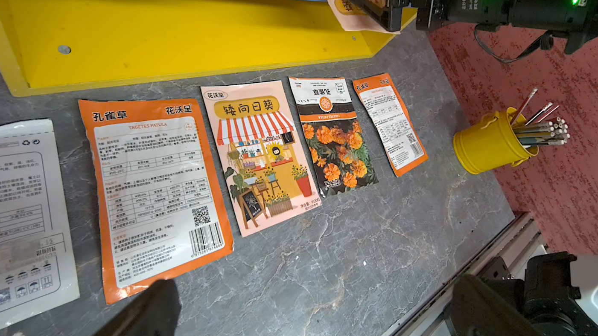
From the tips of the fingers, how far forward along the approach axis is the orange-backed bag at 162,212? Tell me briefly.
Roughly 0.150 meters.
In this wrist-cam shot, is the orange-backed bag at 162,212 on the left or the right side of the fingers? Tell me briefly.
It's left for the orange-backed bag at 162,212.
